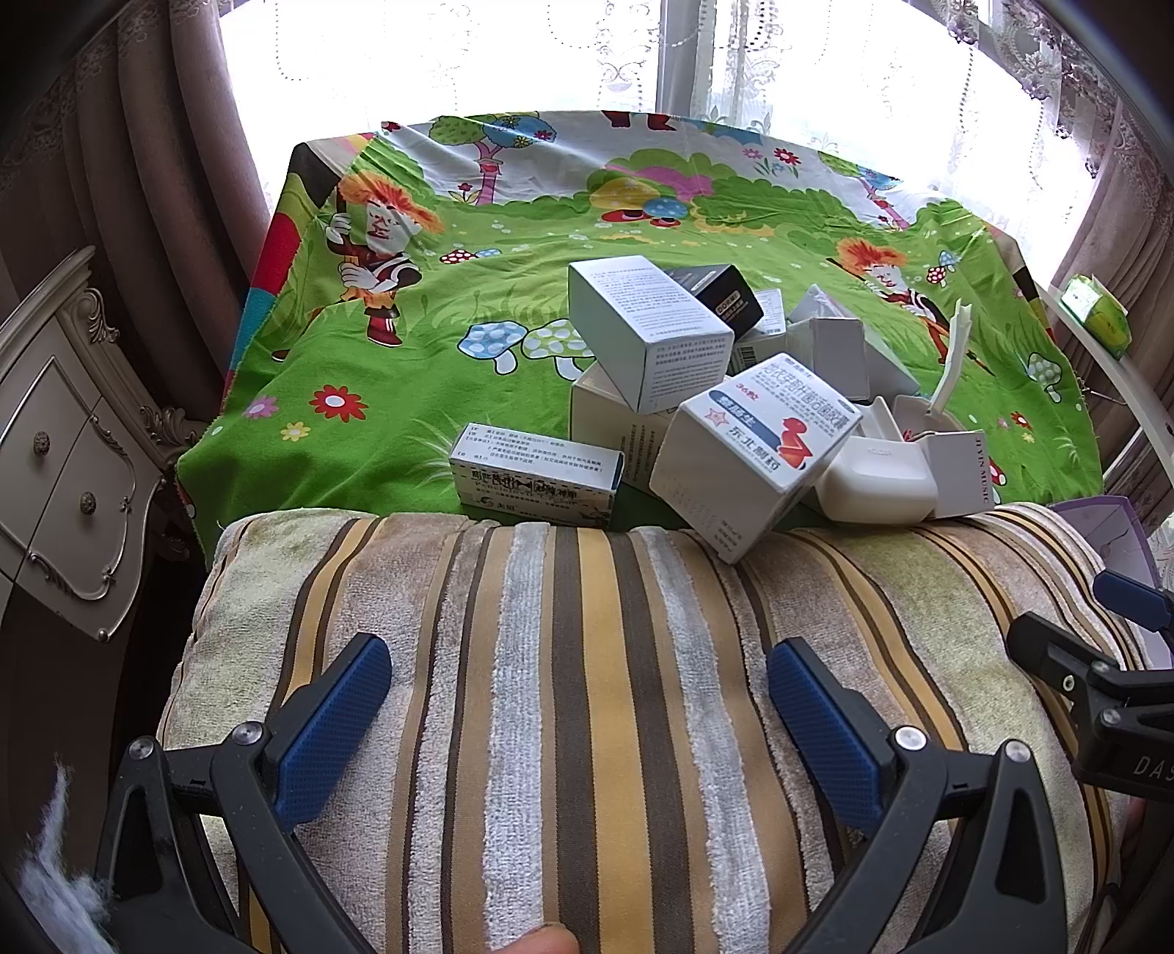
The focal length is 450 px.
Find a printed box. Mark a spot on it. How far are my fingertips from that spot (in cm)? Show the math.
Where the fingertips would meet: pixel (578, 625), depth: about 13.1 cm
Printed box: pixel (515, 472), depth: about 18.5 cm
Ahead = object depth - fingertip depth = 18.5 - 13.1 = 5.4 cm
Right of the fingertips: about -2.6 cm
Down from the fingertips: about -4.9 cm
Distance = sqrt(ahead^2 + right^2 + down^2) = sqrt(5.4^2 + (-2.6)^2 + (-4.9)^2) = 7.7 cm
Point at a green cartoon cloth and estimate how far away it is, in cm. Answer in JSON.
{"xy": [405, 310], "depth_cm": 30.9}
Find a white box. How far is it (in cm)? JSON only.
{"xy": [743, 448], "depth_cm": 11.8}
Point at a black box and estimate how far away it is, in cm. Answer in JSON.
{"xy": [719, 286], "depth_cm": 21.9}
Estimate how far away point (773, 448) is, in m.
0.119
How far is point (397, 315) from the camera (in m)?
0.303
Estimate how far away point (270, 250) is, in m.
0.244
